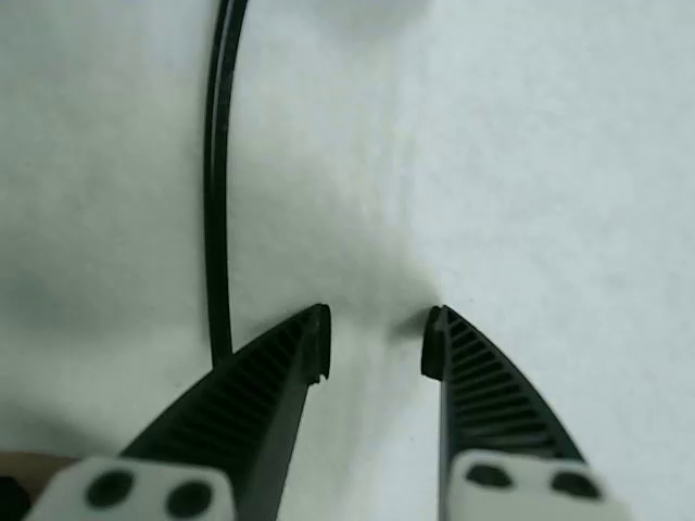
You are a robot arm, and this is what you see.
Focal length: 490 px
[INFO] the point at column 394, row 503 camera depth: 6 inches
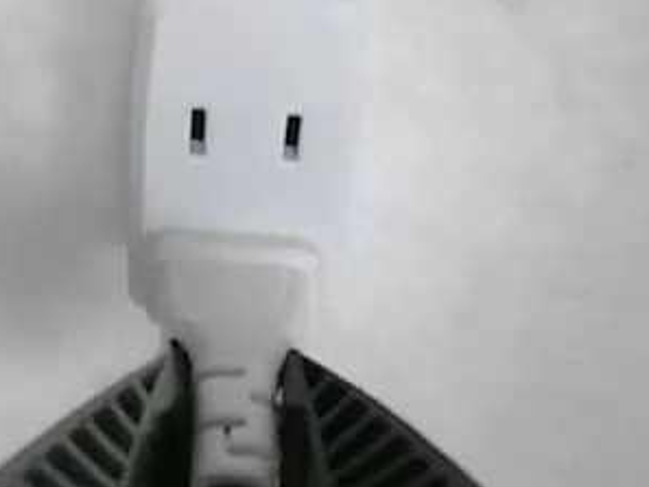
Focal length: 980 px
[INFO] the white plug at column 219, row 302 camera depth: 5 inches
